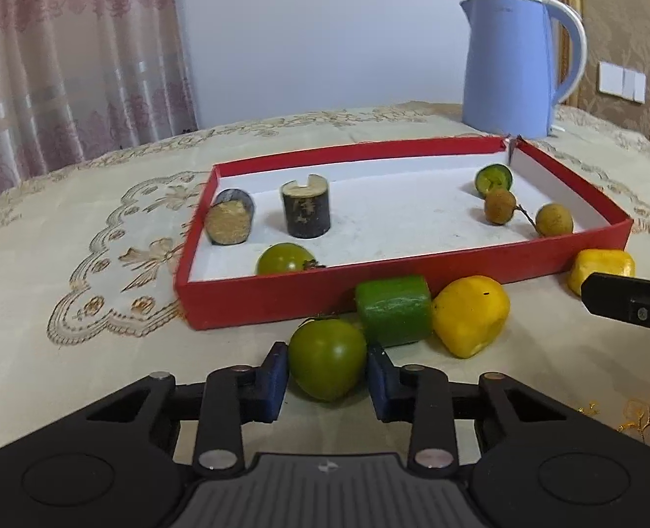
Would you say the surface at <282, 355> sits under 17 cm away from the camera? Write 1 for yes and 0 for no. 1
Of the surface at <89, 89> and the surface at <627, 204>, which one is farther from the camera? The surface at <89, 89>.
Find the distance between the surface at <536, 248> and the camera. 18.9 cm.
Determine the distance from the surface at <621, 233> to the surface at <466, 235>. 12.2 cm.
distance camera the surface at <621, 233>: 19.9 cm.
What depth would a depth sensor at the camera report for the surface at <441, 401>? 8.0 cm.
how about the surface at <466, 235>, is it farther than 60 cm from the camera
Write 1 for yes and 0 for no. 0
